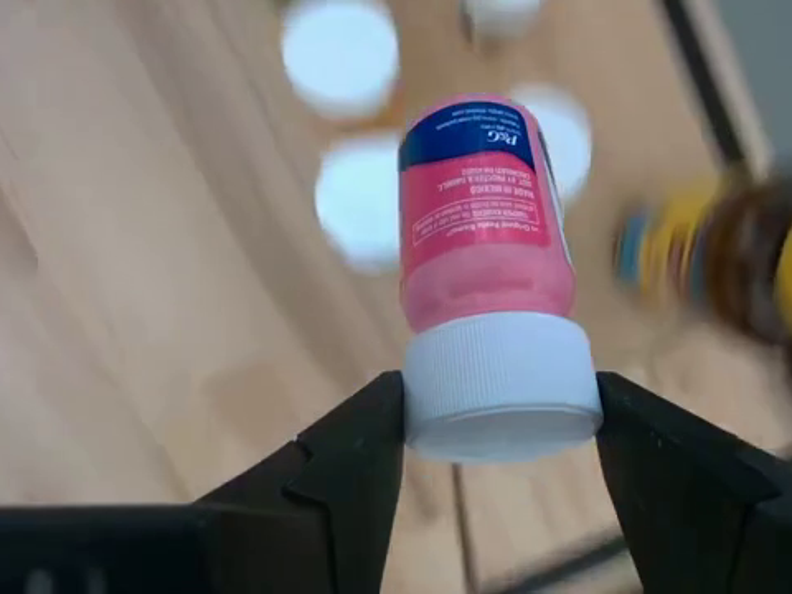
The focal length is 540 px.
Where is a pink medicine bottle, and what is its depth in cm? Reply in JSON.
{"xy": [500, 386], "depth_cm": 8.7}
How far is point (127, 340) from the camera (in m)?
0.325
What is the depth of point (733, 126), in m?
0.314
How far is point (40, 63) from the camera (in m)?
0.307
